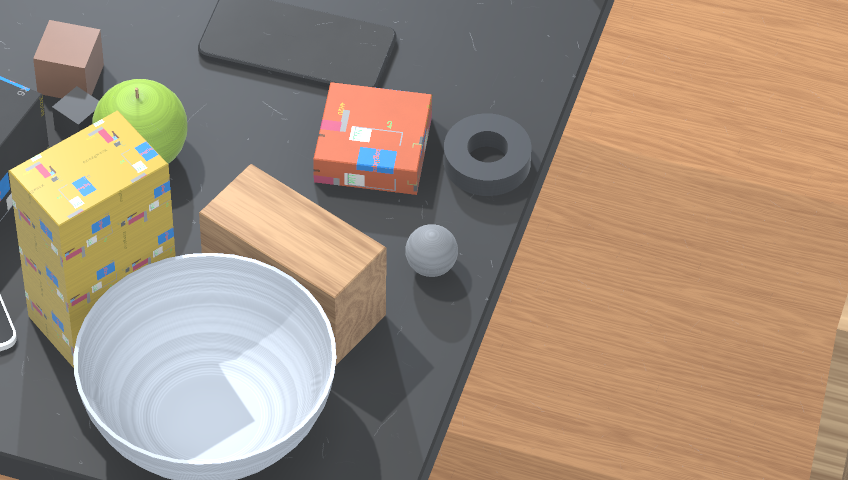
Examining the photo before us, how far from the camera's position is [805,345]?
3454 mm

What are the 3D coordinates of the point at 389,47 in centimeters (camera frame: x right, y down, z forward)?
(-2.8, -15.4, 264.0)

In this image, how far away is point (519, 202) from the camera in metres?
2.55

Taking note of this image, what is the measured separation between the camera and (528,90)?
2.62m

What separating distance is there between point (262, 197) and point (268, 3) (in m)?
0.27

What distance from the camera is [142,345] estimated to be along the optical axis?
243.1 cm

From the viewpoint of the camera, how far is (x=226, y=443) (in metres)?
2.40

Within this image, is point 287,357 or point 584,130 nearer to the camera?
point 287,357

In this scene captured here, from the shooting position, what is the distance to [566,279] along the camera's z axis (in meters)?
3.50

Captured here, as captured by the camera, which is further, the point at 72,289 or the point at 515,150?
the point at 515,150

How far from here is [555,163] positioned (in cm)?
360.5

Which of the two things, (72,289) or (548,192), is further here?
(548,192)

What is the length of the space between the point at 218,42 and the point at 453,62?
18.9cm

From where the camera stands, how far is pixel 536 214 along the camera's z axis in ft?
11.68

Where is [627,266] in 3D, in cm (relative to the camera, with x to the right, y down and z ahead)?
(21.7, 2.8, 351.7)

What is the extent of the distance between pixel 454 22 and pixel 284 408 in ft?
1.35

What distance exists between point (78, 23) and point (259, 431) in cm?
43.4
